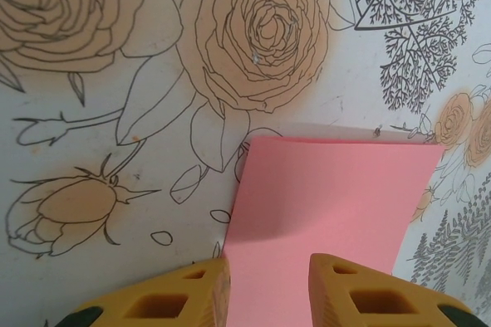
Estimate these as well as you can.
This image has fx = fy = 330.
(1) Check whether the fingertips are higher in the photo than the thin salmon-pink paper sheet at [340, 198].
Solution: No.
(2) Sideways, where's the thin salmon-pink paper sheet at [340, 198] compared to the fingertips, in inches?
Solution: The lateral shift required before the jaws line up with the thin salmon-pink paper sheet at [340, 198] is 1.0 inches to the right.
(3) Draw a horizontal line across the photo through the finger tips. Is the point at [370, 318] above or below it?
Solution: The point at [370, 318] appears below the finger tips in the photo.
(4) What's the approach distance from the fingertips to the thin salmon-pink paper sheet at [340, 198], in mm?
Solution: Along where the gripper points, the separation between its tips and the thin salmon-pink paper sheet at [340, 198] is 23 millimeters.
